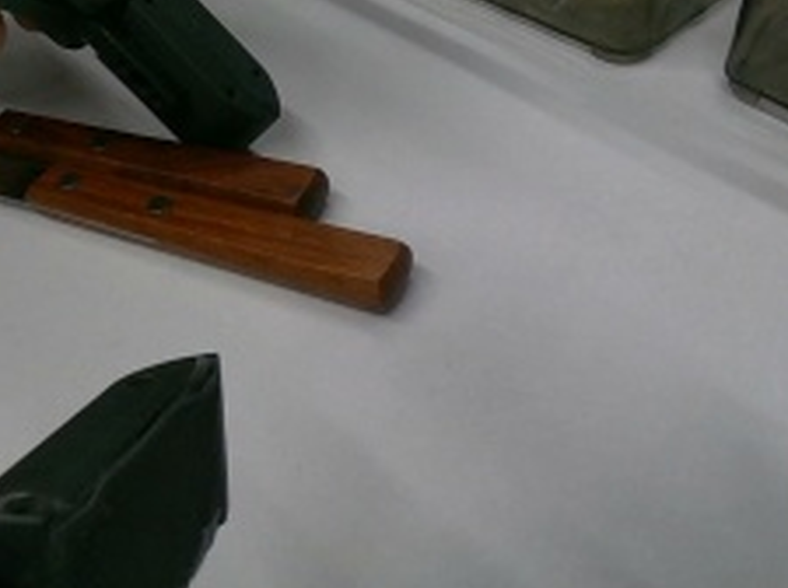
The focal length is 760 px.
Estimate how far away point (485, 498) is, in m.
0.139
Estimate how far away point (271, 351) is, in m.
0.162
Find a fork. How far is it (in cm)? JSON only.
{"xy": [211, 204], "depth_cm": 17.8}
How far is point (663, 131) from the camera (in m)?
0.200
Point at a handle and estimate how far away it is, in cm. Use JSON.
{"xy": [344, 264], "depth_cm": 16.3}
